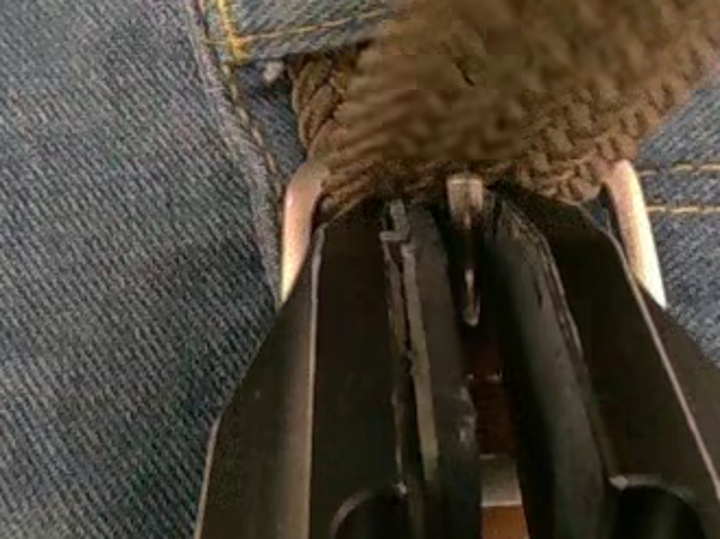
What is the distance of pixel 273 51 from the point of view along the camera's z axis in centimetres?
10.4

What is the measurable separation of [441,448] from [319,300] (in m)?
0.016

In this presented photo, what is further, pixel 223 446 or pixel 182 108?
pixel 182 108

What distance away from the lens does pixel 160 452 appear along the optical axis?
0.105m

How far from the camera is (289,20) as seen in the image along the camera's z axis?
10.3 centimetres

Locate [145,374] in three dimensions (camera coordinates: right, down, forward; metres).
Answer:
(-0.026, 0.012, 0.106)

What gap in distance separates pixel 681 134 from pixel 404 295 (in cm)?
5.3

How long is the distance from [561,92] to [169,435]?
6.1 centimetres

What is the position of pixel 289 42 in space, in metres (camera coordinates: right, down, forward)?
(-0.009, -0.028, 0.103)

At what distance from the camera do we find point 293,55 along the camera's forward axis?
0.342 feet

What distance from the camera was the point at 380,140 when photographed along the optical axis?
0.089 meters

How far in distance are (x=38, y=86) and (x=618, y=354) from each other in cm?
8.8

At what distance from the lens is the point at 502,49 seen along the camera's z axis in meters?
0.075

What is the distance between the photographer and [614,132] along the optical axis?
88mm

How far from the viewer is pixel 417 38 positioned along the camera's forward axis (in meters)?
0.079

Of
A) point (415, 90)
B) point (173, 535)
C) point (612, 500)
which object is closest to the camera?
point (612, 500)

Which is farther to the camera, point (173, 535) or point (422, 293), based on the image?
point (173, 535)

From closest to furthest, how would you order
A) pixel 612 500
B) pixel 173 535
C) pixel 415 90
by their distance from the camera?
pixel 612 500, pixel 415 90, pixel 173 535

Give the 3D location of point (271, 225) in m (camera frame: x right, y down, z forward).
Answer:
(-0.011, -0.006, 0.106)

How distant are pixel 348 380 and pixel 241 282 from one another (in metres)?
0.045

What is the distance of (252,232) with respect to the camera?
0.107m

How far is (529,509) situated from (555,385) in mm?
13

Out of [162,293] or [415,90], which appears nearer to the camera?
[415,90]
